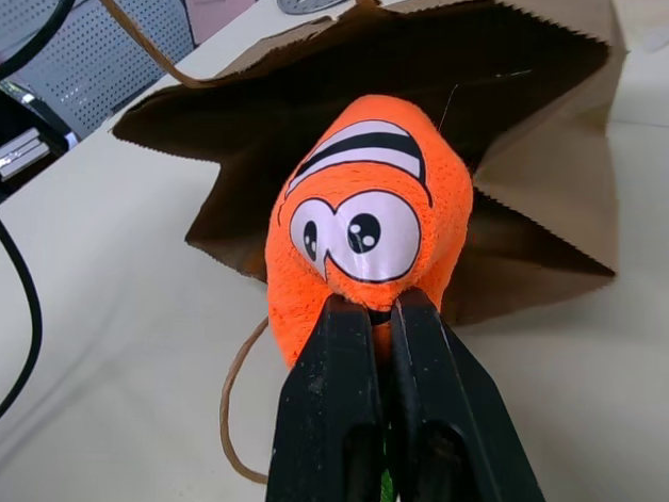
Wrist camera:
Judging by depth only, is the orange carrot plush seen at x=369, y=228 nearer to the viewer than the spot at x=533, y=344?
yes

Judging by depth only, is the spot at x=438, y=292 nearer to the viewer than the spot at x=625, y=329?
yes

Judging by depth only, is the spot at x=290, y=300 nearer to the viewer than the spot at x=405, y=271?
no

How far away from the viewer does the spot at x=338, y=182 sit?
roughly 9.7 centimeters

Camera distance of the spot at x=331, y=292?
roughly 9.3 centimeters

